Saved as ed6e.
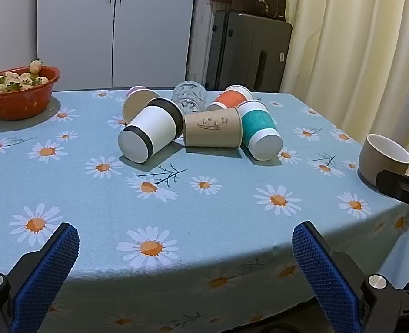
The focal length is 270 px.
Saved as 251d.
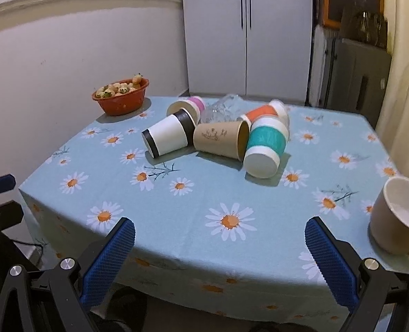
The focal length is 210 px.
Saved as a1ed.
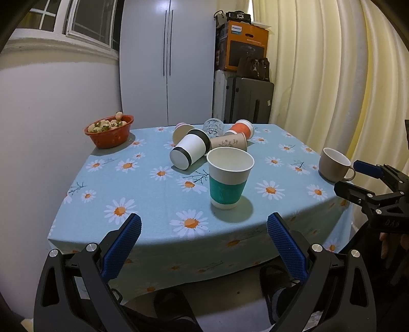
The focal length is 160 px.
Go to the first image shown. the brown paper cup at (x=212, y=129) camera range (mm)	412
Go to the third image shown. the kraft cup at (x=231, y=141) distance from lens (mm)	385
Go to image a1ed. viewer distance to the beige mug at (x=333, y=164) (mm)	315
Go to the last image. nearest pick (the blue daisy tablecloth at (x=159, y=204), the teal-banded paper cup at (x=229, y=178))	teal-banded paper cup
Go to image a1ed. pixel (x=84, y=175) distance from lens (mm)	326
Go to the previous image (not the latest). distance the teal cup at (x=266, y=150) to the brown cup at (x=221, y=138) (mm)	81
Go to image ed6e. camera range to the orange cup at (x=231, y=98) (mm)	501
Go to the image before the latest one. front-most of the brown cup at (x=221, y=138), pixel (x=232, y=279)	pixel (x=232, y=279)
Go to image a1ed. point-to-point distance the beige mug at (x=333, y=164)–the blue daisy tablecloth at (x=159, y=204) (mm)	433
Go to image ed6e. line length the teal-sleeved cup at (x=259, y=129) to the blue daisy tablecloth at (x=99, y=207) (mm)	264
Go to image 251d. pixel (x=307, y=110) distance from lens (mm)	536
